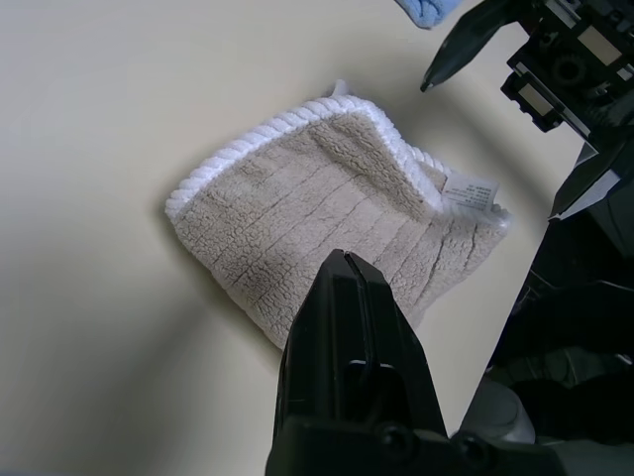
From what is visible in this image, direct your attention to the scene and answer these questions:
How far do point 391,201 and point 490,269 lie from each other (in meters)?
0.138

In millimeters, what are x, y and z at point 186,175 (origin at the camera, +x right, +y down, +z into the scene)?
(-81, -41, 242)

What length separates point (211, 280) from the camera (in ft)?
0.713

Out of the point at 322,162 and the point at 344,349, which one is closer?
the point at 344,349

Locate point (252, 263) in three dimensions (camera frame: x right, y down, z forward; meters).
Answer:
(-0.035, 0.012, 0.215)

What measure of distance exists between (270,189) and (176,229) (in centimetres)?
5.9

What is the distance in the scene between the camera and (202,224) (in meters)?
0.209

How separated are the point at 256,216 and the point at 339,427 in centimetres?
17.4

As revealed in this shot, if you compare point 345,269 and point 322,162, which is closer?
point 345,269

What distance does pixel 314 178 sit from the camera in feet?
0.827

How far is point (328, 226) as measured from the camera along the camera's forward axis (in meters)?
0.247

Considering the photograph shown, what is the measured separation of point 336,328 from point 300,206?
0.158 m

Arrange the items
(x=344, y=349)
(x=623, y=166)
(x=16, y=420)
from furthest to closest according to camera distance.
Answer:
(x=623, y=166), (x=16, y=420), (x=344, y=349)

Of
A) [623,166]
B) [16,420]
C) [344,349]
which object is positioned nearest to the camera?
[344,349]

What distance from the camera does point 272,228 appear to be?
226 millimetres

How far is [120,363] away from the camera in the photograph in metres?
0.182

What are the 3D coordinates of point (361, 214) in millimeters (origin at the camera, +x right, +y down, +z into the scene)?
(30, -17, 265)

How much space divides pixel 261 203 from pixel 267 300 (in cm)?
5.7

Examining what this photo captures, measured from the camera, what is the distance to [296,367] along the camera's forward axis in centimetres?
8.4

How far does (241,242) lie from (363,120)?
0.110m

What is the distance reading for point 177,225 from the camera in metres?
0.204

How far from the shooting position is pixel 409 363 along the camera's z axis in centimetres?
8.6
